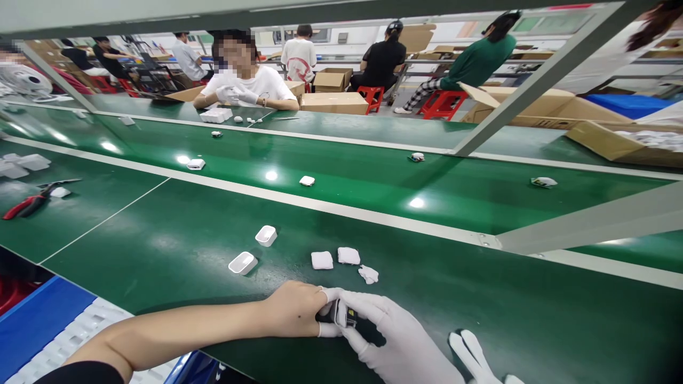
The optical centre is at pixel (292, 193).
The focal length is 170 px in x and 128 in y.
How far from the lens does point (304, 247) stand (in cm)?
35.2

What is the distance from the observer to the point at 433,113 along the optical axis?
2.237m

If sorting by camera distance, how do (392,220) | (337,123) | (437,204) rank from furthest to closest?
(337,123) → (437,204) → (392,220)

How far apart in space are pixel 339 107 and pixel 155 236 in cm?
145.5

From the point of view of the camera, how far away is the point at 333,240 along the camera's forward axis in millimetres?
363

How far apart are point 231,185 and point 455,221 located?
23.36 inches

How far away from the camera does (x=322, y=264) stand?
0.314 metres

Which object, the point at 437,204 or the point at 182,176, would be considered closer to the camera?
the point at 437,204

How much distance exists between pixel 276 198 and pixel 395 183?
35.2cm

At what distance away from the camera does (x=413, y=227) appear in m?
0.389

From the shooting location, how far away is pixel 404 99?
3.603 meters

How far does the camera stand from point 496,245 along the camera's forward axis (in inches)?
13.93

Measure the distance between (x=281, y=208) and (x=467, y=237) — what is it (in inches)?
16.52

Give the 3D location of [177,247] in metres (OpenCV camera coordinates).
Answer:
(-0.250, 0.156, 0.370)

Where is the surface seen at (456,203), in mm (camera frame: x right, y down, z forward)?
(433, 36, 446)

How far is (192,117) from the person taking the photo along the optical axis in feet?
3.168

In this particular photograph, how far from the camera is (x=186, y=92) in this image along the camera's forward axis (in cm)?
146.2

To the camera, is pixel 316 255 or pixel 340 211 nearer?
pixel 316 255

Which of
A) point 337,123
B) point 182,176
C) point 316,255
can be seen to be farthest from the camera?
point 337,123

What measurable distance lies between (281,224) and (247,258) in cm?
12.5

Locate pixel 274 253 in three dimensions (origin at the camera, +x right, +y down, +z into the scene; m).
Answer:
(-0.036, 0.163, 0.348)

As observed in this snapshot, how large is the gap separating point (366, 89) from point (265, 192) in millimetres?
2783

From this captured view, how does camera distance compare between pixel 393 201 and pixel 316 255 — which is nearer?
pixel 316 255
